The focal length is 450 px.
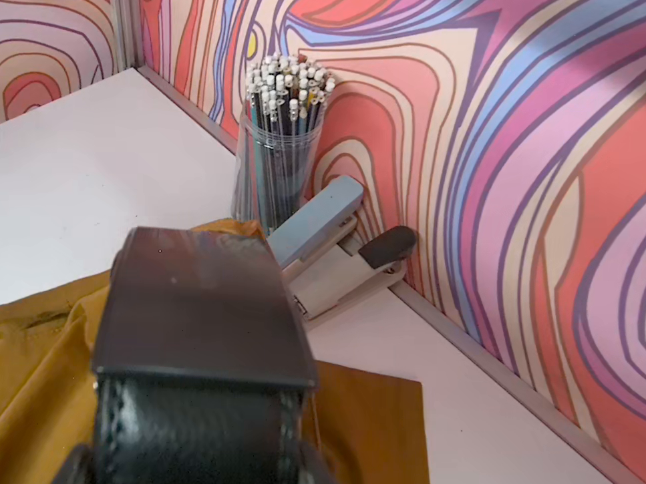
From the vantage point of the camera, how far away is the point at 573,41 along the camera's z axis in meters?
0.381

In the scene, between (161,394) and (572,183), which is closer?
(161,394)

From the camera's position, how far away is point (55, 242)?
0.471 metres

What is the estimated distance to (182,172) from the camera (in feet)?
1.906

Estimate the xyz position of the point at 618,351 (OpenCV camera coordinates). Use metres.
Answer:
(0.241, 0.085, 0.475)

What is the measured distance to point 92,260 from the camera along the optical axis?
47.0cm

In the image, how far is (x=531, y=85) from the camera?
0.411 metres

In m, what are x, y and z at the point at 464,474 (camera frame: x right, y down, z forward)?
(0.114, 0.188, 0.453)

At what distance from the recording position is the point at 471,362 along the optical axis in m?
0.522

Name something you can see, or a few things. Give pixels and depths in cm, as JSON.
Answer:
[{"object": "grey stapler", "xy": [331, 239], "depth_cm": 54.6}, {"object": "belt", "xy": [196, 420], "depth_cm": 7.5}]

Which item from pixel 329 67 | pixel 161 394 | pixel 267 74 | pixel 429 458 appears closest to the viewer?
pixel 161 394

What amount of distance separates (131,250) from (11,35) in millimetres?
668

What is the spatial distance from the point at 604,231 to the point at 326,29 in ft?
0.987

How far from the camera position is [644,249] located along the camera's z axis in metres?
0.424

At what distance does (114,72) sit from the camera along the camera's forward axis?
71.6cm

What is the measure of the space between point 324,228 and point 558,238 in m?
0.203

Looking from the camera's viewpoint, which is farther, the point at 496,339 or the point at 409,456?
the point at 496,339

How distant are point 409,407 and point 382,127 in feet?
0.863
